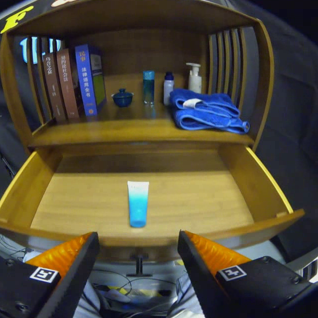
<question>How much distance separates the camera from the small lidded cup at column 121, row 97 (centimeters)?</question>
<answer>The camera is 49.9 centimeters from the small lidded cup at column 121, row 97.</answer>
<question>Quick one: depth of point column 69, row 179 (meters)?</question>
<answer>0.402 meters or so.</answer>
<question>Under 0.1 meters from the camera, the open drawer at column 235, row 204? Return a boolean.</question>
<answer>false</answer>
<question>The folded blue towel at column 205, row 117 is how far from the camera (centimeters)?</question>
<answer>The camera is 37.9 centimeters from the folded blue towel at column 205, row 117.</answer>
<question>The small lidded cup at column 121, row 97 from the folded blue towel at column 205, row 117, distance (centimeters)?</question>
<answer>approx 28.7 centimeters</answer>
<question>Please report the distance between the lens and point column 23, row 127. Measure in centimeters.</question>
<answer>Close to 29.7 centimeters.</answer>
